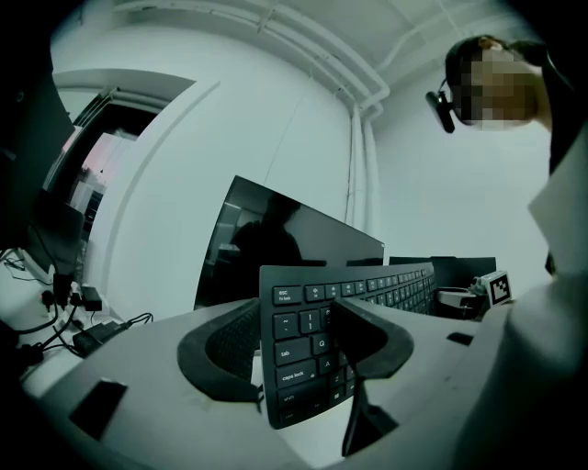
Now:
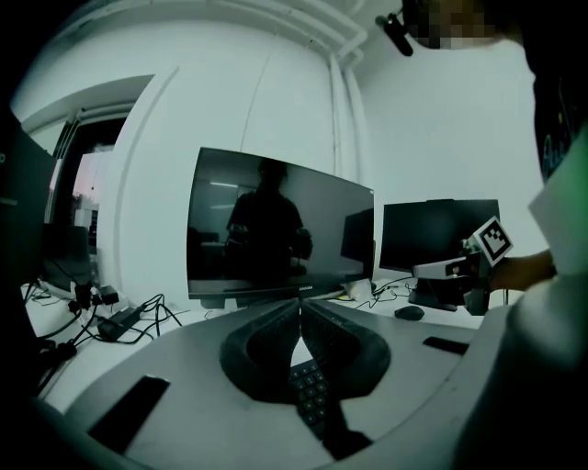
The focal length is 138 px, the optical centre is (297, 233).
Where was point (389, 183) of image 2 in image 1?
[393, 234]
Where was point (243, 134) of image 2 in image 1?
[269, 167]
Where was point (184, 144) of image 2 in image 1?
[211, 161]
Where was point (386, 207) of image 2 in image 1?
[391, 258]
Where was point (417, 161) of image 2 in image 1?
[422, 216]
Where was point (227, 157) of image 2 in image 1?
[260, 192]
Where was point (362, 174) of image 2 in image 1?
[370, 224]
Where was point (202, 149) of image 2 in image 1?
[236, 177]
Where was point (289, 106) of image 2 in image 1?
[314, 149]
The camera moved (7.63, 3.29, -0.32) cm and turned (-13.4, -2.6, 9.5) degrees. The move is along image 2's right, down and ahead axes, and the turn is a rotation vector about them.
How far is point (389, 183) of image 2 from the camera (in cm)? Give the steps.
In image 1: (393, 234)
Lens distortion: too large to triangulate
Depth by eye ≈ 82.2 cm
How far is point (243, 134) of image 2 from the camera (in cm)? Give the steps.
In image 1: (269, 167)
Lens distortion: too large to triangulate
Depth by eye ≈ 51.8 cm
